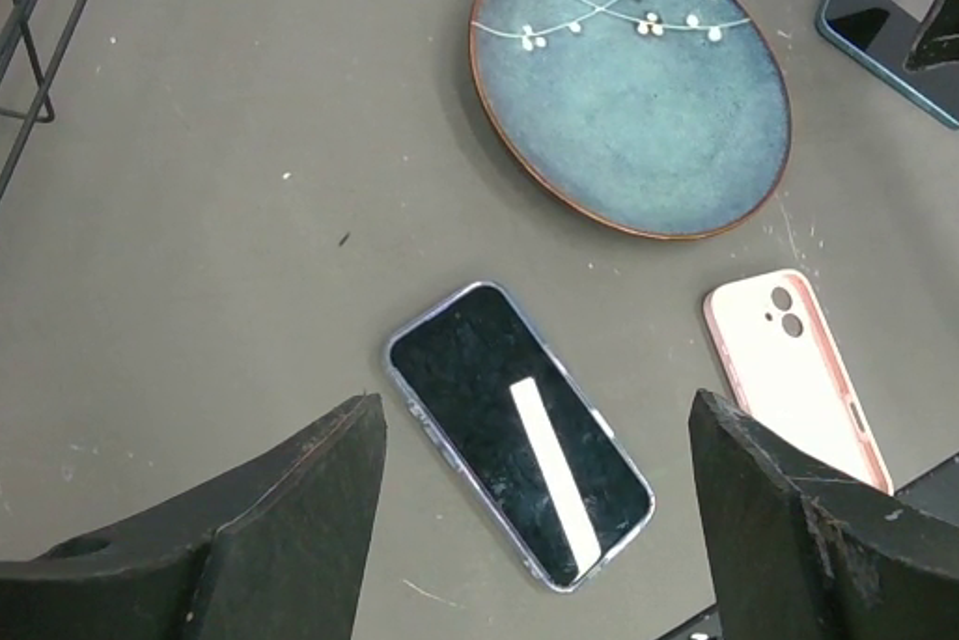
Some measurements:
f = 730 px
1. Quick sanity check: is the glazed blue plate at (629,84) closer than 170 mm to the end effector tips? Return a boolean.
False
